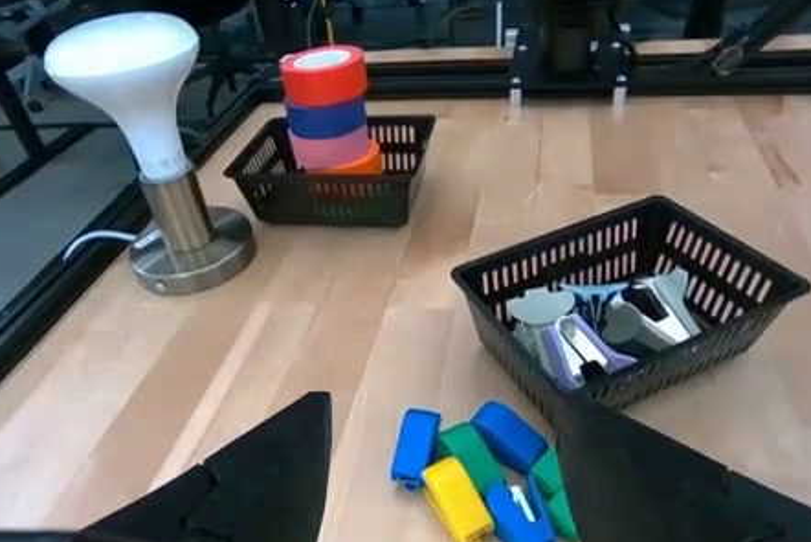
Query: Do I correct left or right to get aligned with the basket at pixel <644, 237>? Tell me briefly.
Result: My answer: right.
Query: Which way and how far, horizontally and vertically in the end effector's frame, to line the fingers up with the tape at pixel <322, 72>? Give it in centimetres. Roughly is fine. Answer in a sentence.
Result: The in-plane displacement from the gripper axis to the tape at pixel <322, 72> amounts to 6 centimeters left and 7 centimeters up.
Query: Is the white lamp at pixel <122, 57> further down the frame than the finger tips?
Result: No.
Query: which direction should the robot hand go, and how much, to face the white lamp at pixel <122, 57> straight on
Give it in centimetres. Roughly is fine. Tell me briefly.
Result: 17 centimeters left and 8 centimeters up, then it's aligned.
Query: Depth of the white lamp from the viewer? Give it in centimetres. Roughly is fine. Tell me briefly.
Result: Around 35 centimeters.
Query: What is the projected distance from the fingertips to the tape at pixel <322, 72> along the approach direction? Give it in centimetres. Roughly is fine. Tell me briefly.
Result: Still 36 centimeters.
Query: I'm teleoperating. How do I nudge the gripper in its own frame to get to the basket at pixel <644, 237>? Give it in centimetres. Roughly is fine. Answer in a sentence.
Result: Measured from the fingertips in the gripper frame, the basket at pixel <644, 237> lies 16 centimeters right, 3 centimeters down and 29 centimeters forward.
